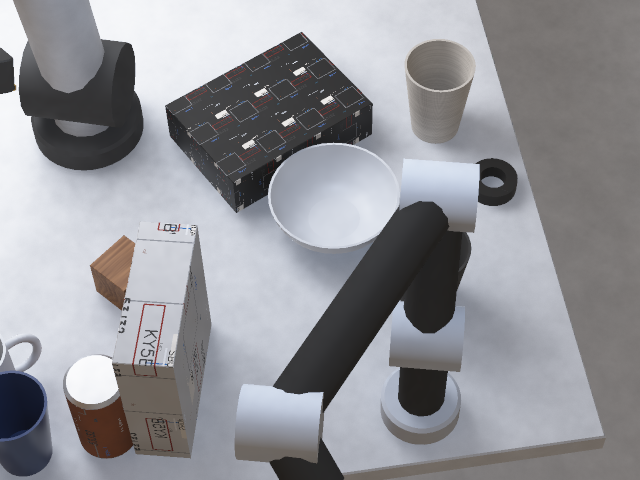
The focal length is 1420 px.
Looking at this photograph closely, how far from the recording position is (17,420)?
1.563 m

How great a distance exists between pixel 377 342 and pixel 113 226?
0.361m

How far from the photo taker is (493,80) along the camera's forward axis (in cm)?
187.0

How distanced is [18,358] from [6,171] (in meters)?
0.277

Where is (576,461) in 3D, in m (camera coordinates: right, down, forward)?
(0.400, 0.345, 2.212)

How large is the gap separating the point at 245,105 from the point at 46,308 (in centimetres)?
35.1

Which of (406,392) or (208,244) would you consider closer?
(406,392)

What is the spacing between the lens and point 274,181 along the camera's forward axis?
1.715 meters

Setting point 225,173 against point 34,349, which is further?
point 225,173

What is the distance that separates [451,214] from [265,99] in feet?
1.624

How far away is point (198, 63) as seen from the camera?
189.3 cm

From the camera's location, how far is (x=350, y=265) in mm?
1704

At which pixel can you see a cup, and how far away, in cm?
[18,419], 156.2 cm

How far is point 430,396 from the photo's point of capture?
1.512 meters

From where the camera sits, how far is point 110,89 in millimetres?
1694

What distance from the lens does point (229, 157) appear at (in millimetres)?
1722

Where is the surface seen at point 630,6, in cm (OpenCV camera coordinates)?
(60.5, -45.5, 276.8)

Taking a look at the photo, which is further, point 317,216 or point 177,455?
point 317,216
